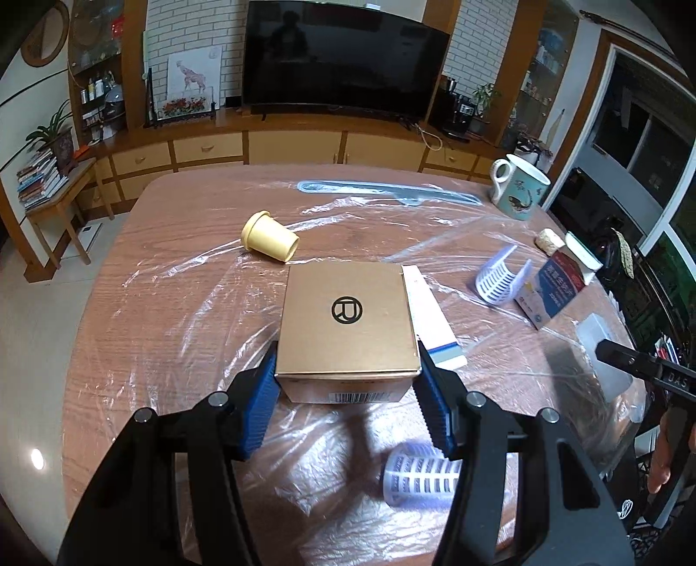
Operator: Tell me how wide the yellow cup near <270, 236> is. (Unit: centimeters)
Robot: 2.9 centimeters
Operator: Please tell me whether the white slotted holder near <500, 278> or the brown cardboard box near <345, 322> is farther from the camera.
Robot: The white slotted holder
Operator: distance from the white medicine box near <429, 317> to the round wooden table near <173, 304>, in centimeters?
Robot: 19.6 centimeters
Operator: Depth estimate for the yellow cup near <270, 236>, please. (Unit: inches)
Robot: 8.1 inches
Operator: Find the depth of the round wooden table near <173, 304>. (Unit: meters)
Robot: 0.177 meters
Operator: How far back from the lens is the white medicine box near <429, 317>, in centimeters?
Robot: 19.0 centimeters
